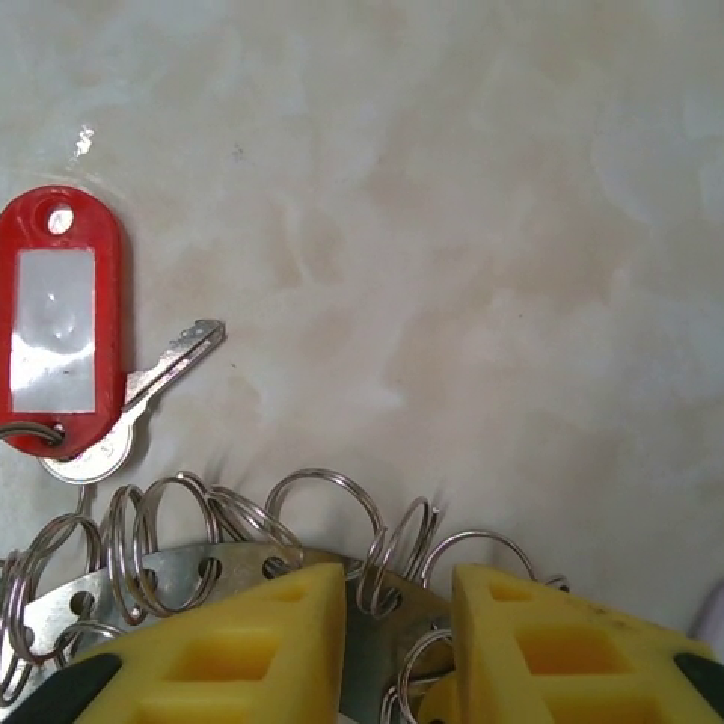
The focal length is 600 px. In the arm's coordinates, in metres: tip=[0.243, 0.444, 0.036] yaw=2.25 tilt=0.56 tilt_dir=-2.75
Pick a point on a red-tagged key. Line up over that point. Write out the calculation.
Red-tagged key: at (58, 325)
Spot straight below the gripper: (380, 560)
Error right in the picture: about -0.060 m
Error up in the picture: about 0.046 m
Picture right, in the arm's axes = (cos(yaw), sin(yaw)) = (cos(2.25), sin(2.25)) = (-0.628, 0.778)
Picture up, in the arm's axes = (-sin(yaw), cos(yaw)) = (-0.778, -0.628)
Move = error right * picture right + error up * picture up = -0.060 * (-0.628, 0.778) + 0.046 * (-0.778, -0.628) = (0.002, -0.076) m
New position = tip + move = (0.243, 0.444) + (0.002, -0.076) = (0.245, 0.368) m
Distance to move = sqrt(0.002^2 + (-0.076)^2) = 0.076 m
Lined up to begin with (within 0.02 m)? 0.076 >= 0.02, so no
